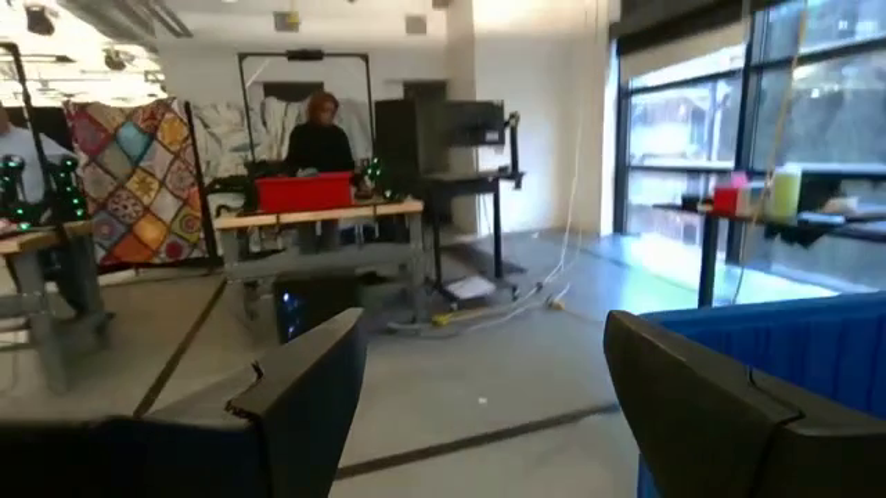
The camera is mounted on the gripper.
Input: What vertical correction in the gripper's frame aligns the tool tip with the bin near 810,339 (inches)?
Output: The TCP, moving up or down in the gripper's frame to center on the bin near 810,339, needs to go 4.8 inches down.
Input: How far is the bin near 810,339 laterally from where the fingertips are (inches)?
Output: 10.4 inches right to line up with the bin near 810,339.
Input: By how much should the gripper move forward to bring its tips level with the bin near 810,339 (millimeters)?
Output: 199 millimeters ahead.
